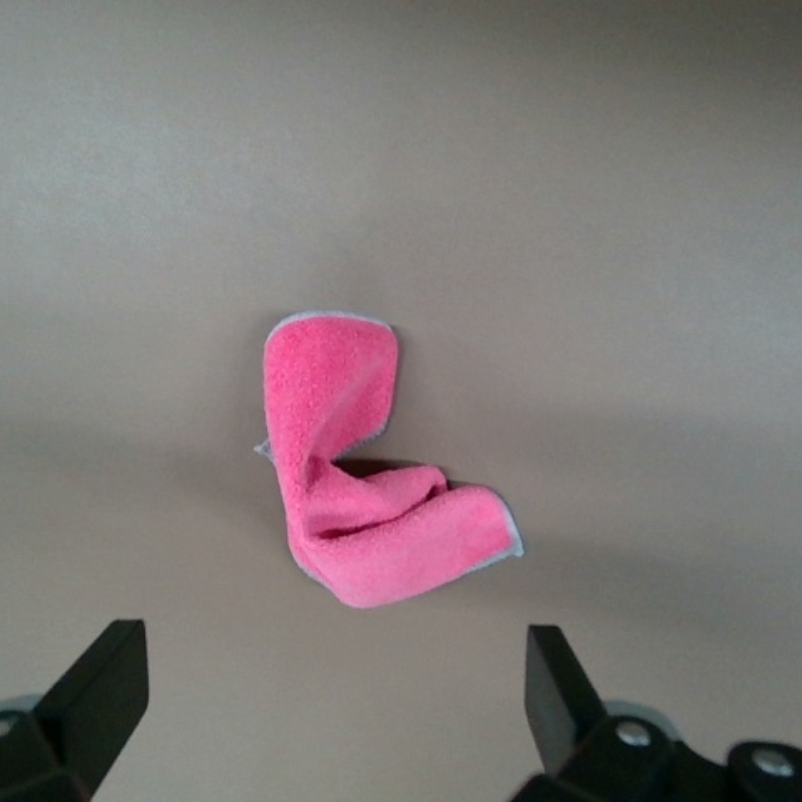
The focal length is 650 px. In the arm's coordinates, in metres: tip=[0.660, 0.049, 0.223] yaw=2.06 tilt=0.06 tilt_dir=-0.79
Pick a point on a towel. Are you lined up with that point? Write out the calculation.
Towel: pixel (383, 538)
Where the gripper would land: (381, 475)
Error right in the image ≈ 0.002 m
Error up in the image ≈ -0.026 m
Image right, in the arm's axes = (cos(yaw), sin(yaw)) = (cos(2.06), sin(2.06)) = (-0.470, 0.883)
Image up, in the arm's axes = (-sin(yaw), cos(yaw)) = (-0.883, -0.470)
Move = error right × image right + error up × image up = 0.002 × (-0.470, 0.883) + (-0.026) × (-0.883, -0.470) = (0.022, 0.014) m
New position = tip + move = (0.660, 0.049) + (0.022, 0.014) = (0.682, 0.063) m
Distance to move = √(0.022² + 0.014²) = 0.026 m
Lined up (within 0.02 m)? 0.026 ≥ 0.02, so no
